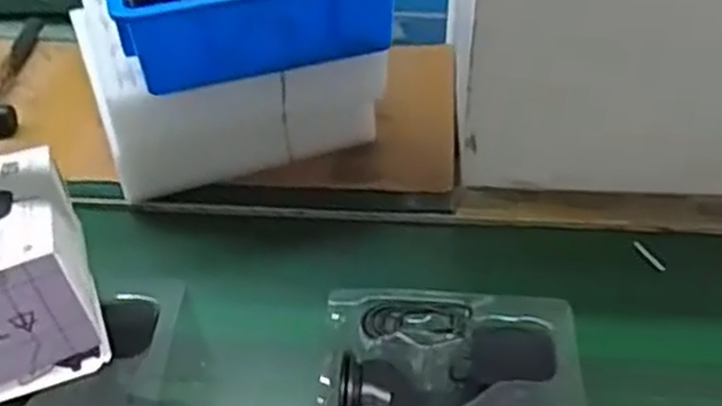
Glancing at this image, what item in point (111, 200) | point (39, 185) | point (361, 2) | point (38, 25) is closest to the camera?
point (39, 185)

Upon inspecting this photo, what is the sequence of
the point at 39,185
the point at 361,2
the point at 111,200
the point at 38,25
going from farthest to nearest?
the point at 38,25
the point at 111,200
the point at 361,2
the point at 39,185

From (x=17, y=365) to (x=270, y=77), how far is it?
0.385 meters

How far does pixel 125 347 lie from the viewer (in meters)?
0.591

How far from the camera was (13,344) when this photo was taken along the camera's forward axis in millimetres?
529

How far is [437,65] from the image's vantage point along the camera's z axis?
1.113 m

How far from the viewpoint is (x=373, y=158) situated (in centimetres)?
90.9

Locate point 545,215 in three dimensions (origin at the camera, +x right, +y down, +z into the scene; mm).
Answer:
(188, 14, 818)

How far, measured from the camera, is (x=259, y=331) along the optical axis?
34.44 inches

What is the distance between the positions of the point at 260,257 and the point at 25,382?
35.1 cm

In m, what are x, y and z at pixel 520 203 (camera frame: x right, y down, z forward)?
(0.164, 0.001, 0.826)

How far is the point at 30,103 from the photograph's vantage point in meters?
0.999

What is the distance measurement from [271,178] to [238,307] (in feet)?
0.483

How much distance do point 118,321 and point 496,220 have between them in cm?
39.5

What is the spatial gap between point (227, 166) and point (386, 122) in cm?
21.9

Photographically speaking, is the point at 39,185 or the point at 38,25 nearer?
the point at 39,185

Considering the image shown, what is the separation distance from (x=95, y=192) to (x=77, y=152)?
13.9cm

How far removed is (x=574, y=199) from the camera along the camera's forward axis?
81.9 centimetres

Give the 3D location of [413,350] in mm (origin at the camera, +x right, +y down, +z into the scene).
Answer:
(40, 114, 605)

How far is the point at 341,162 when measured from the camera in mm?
909

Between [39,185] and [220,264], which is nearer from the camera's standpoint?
[39,185]

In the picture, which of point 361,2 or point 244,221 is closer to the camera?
point 361,2

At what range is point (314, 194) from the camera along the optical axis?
2.770 feet
